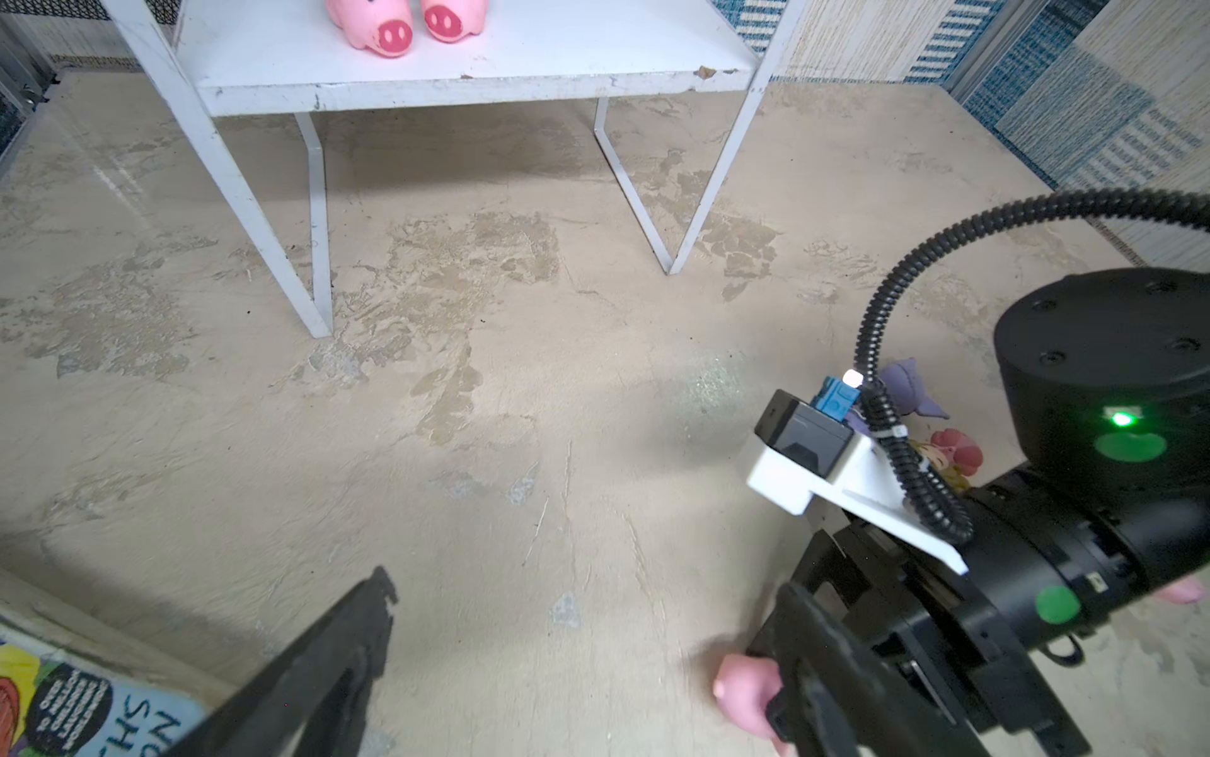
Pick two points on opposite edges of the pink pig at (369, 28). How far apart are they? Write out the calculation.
Real span ≈ 3.0 cm
Edge pixels: (341, 28), (412, 28)
Apparent span = 412 − 341 = 71 px
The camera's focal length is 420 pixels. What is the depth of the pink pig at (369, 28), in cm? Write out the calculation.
Depth = focal length × real span ÷ apparent span = 420 × 3.0 ÷ 71 = 17.7 cm
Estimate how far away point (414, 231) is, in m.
0.365
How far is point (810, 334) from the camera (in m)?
0.370
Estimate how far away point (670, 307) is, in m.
0.364
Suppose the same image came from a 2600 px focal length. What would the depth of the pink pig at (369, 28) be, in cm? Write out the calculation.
Depth = focal length × real span ÷ apparent span = 2600 × 3.0 ÷ 71 = 109.9 cm
